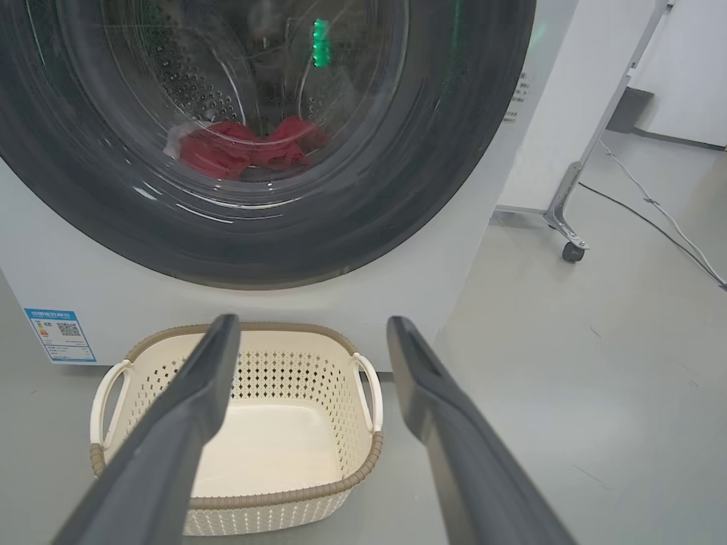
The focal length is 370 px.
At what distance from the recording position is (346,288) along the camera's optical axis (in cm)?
48.1

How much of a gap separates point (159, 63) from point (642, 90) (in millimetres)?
3488

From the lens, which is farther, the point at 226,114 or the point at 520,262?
the point at 520,262

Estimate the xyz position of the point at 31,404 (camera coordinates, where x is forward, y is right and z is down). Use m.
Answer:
(0.458, -0.472, 0.188)

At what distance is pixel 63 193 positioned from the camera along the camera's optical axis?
12.73 inches

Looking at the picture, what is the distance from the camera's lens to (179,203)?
0.36m

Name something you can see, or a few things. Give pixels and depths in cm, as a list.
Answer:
- washing machine (46, 279): 40.8 cm

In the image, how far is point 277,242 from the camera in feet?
1.27

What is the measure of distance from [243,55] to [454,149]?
0.25 meters

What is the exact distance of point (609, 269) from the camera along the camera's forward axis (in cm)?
112.3

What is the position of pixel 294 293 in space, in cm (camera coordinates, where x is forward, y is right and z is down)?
(47.2, -8.9, 2.8)

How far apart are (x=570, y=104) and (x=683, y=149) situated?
2.65m

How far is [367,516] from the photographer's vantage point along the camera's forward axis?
1.454ft

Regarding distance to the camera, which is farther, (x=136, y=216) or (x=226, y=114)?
(x=226, y=114)

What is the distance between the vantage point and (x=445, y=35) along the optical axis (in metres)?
0.31

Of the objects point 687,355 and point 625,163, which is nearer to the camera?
point 687,355

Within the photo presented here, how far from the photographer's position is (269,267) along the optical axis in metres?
0.39

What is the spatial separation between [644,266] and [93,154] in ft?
4.58
